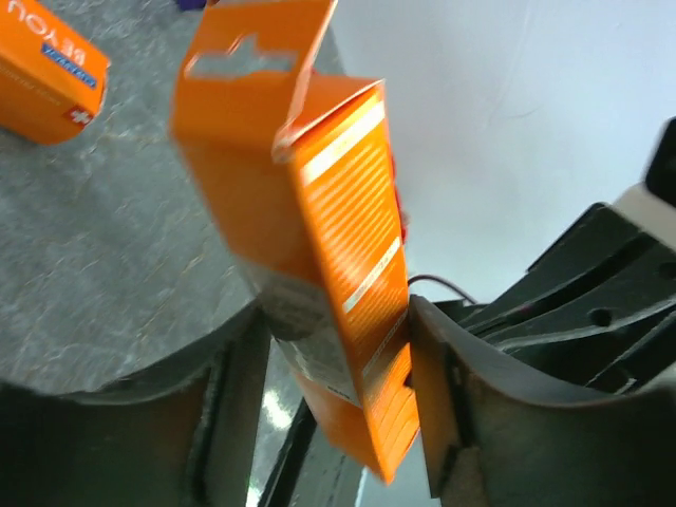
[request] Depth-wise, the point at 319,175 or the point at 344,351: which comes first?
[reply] the point at 319,175
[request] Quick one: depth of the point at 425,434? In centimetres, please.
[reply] around 12.0 cm
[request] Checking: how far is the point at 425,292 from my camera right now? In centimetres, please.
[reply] around 83.5 cm
